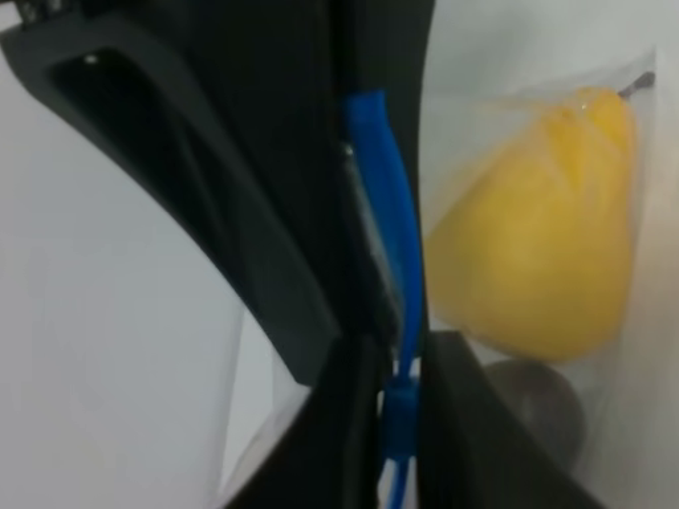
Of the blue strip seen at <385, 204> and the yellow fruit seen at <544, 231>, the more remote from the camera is the yellow fruit.
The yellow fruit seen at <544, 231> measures 2.3 inches across.
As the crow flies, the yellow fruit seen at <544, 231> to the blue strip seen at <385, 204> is 4.7 inches.
